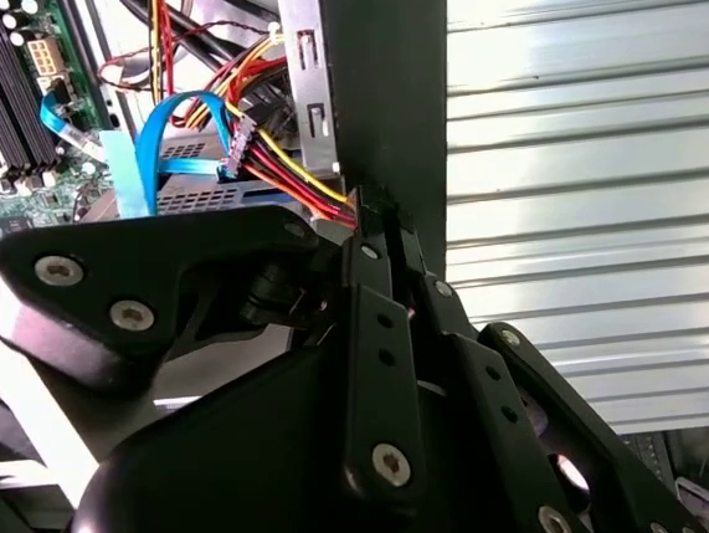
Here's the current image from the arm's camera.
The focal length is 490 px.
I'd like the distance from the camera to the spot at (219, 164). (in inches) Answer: 9.9
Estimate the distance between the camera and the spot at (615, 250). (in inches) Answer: 15.8
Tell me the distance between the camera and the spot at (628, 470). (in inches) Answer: 3.6
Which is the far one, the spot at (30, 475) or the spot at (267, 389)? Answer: spot at (30, 475)
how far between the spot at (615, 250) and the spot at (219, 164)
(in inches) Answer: 12.6
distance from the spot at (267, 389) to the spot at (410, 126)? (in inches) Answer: 4.3
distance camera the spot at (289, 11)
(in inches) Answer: 5.6
